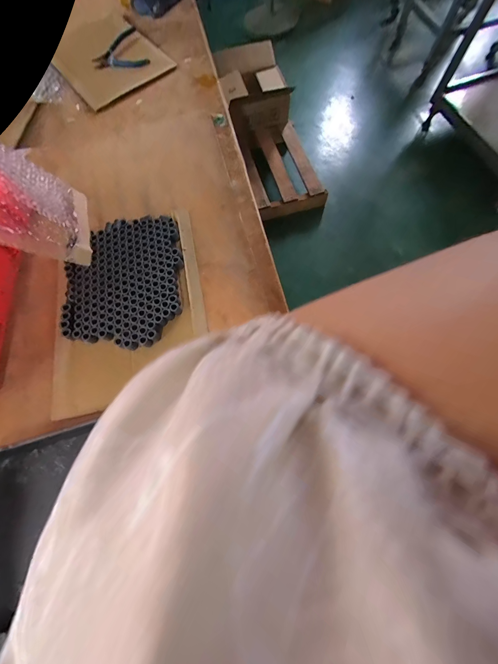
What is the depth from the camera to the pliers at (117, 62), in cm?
66.8
